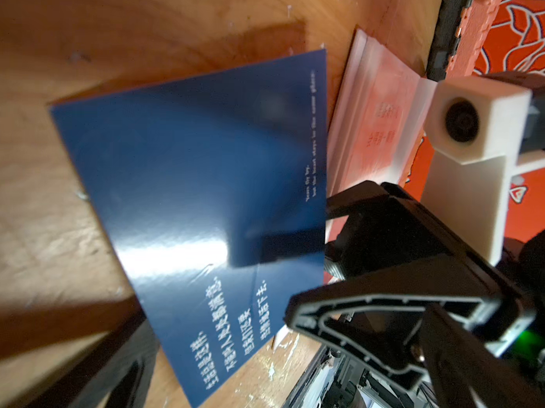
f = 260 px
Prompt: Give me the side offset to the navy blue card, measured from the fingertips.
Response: Left by 2.8 cm

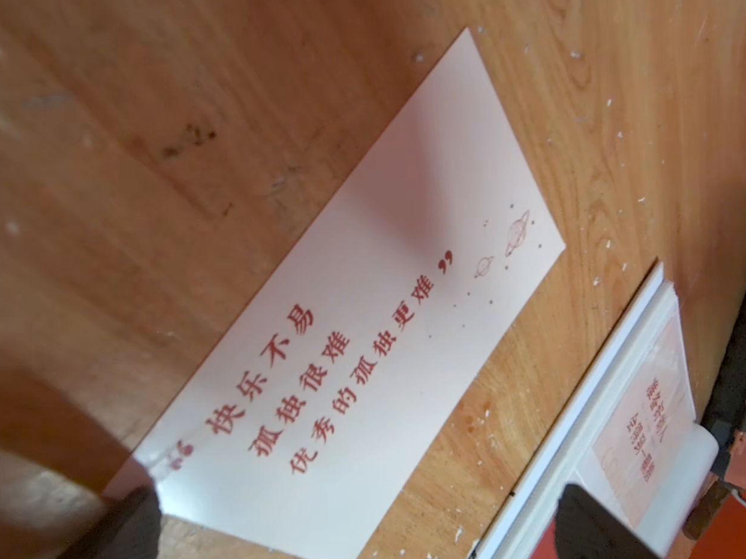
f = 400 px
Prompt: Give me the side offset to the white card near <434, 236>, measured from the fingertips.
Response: Right by 2.5 cm

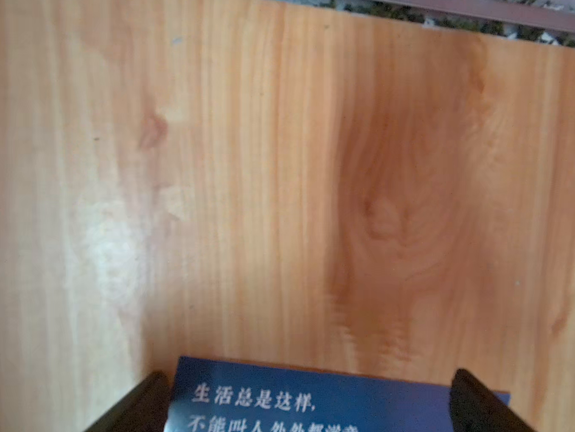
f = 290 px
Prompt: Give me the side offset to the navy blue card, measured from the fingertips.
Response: Left by 1.7 cm

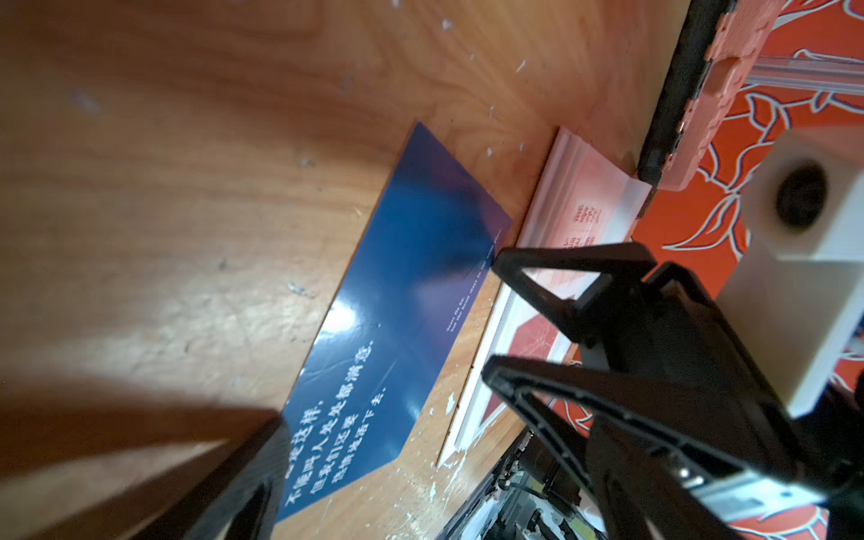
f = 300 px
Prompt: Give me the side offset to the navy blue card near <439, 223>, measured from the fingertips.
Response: Right by 0.1 cm

